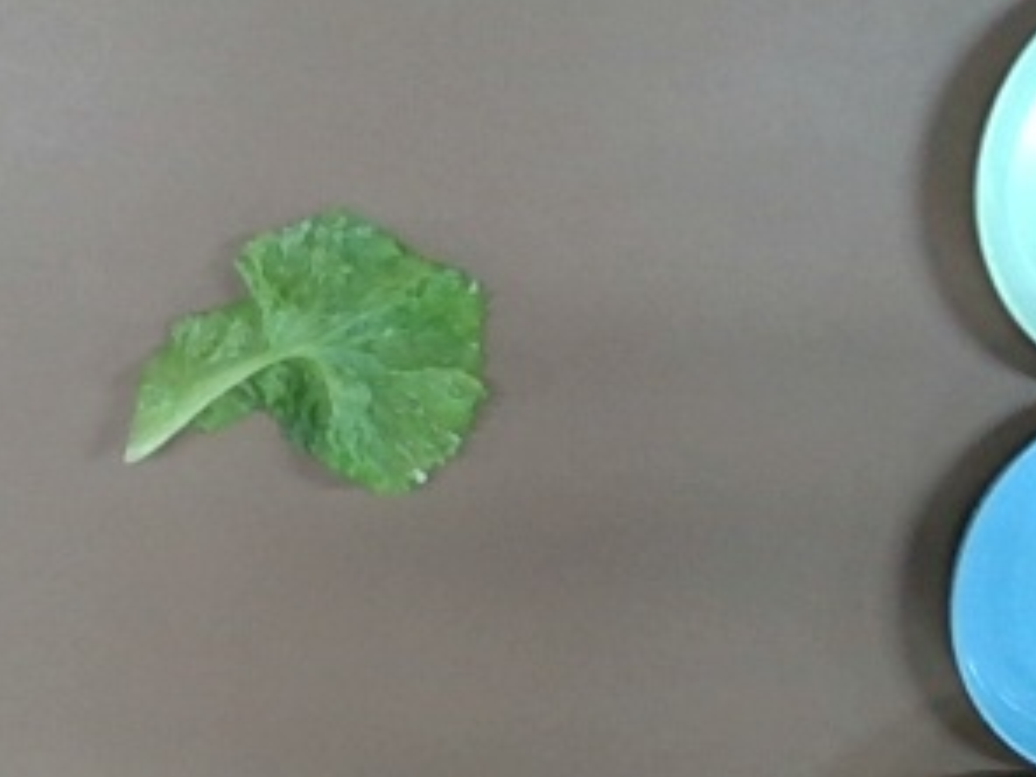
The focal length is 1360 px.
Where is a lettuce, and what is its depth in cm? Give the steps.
Position in the image: (351, 341)
Opposite edges: (174, 328), (479, 366)
Apparent span = √((479 − 174)² + (366 − 328)²) = 307 px
True span ≈ 14.1 cm
Depth = focal length × true span ÷ apparent span = 1360 × 14.1 ÷ 307 = 62.5 cm
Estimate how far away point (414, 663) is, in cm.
65.6
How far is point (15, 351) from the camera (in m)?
0.618
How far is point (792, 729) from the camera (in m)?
0.676
